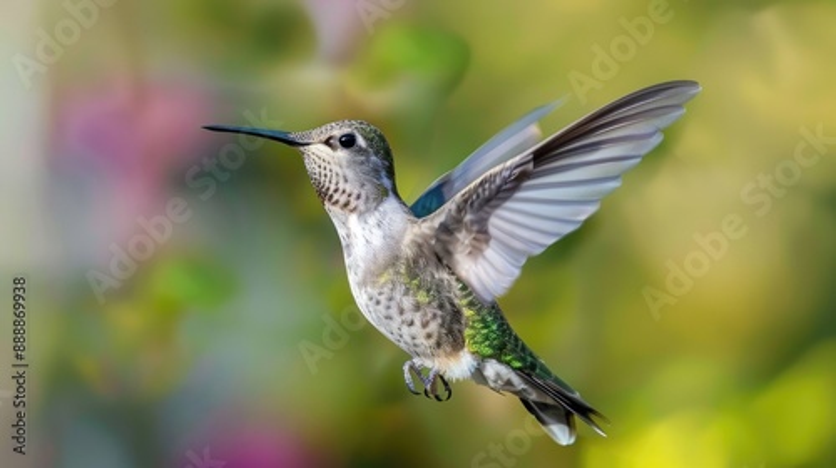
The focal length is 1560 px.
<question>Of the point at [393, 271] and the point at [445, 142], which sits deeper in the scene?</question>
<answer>The point at [445, 142] is the farther one.</answer>
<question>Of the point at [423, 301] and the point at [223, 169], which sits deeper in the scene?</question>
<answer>The point at [223, 169] is the farther one.</answer>
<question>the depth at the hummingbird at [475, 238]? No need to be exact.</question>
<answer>It's 12 inches away.</answer>
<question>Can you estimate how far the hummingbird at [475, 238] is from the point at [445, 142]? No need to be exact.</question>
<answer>approx 5 inches</answer>
